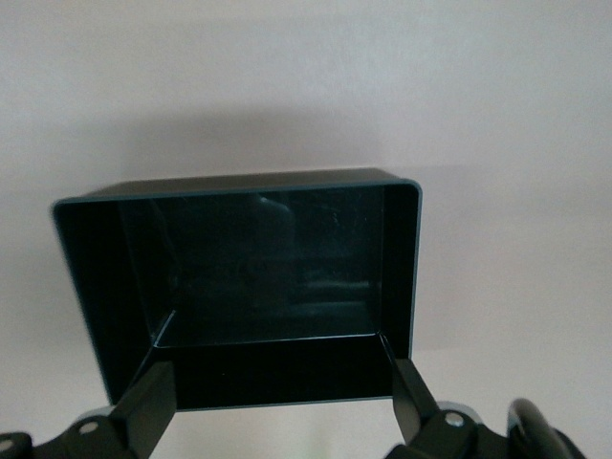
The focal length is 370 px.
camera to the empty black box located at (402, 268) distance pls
36.9 cm
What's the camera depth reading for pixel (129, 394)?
12.2 cm
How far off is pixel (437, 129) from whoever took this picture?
40.1 cm
